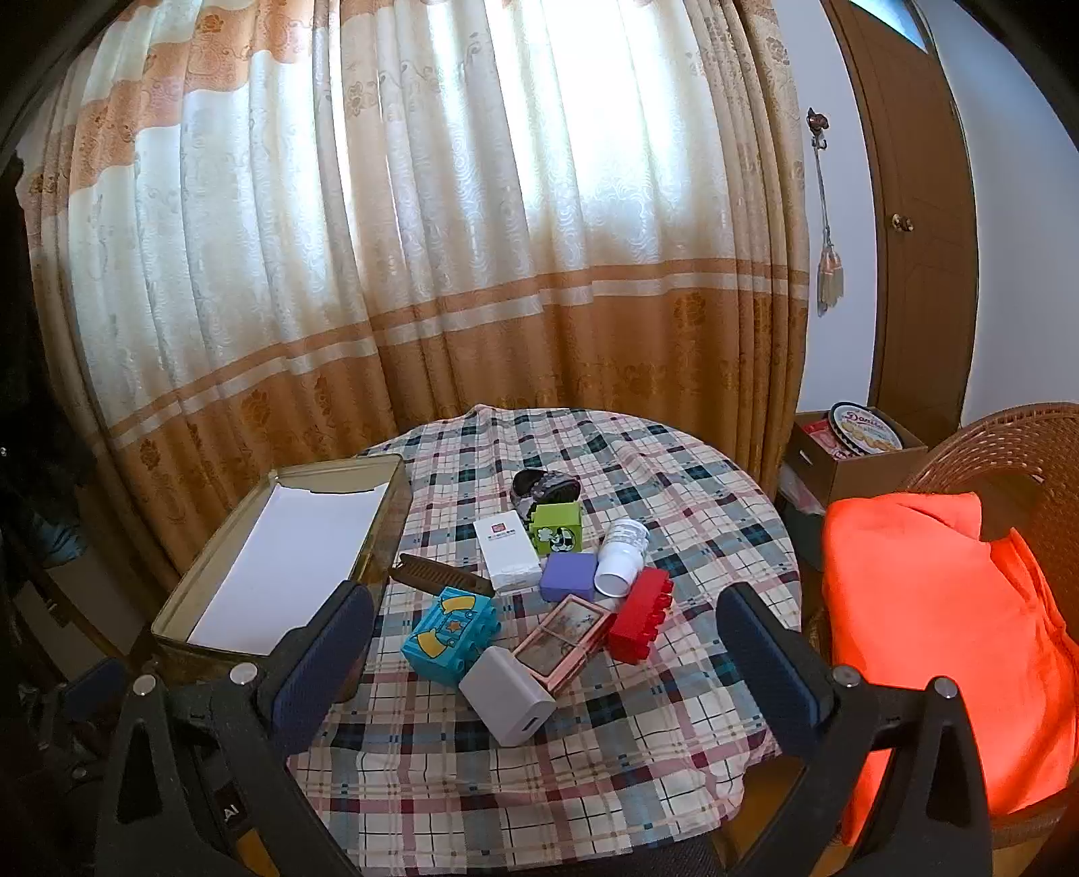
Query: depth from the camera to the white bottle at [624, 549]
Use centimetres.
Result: 29.7
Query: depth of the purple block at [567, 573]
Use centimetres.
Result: 30.3
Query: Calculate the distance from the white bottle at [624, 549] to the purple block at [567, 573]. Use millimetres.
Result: 46
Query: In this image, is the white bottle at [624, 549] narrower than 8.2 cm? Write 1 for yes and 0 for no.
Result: 1
